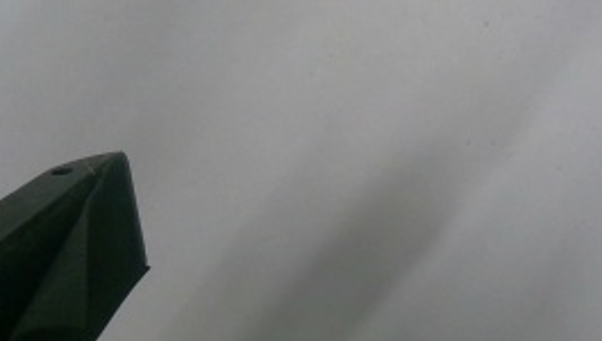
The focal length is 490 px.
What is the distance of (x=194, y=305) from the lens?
148 mm

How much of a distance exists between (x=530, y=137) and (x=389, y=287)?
2.44 inches

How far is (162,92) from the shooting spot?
142 millimetres

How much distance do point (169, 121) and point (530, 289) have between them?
11.9 centimetres

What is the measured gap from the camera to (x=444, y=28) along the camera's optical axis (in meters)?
0.139

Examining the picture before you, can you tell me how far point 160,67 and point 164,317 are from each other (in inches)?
2.82

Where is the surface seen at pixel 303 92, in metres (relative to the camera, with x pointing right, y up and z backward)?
(0.001, 0.022, -0.141)

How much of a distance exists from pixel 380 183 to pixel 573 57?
68 millimetres

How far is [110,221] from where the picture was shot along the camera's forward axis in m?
0.081

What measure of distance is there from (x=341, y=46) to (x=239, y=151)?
0.135ft

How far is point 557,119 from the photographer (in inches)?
5.52

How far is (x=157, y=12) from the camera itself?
14.0 cm

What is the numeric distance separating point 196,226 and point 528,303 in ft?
0.342

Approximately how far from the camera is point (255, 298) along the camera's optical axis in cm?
14.7

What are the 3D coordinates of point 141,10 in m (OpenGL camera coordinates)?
(-0.042, 0.043, -0.140)

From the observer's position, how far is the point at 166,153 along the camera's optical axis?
14.3 centimetres

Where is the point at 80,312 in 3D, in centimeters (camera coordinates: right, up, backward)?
(-3.1, -2.1, -7.4)

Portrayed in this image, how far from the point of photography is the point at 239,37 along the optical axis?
140mm
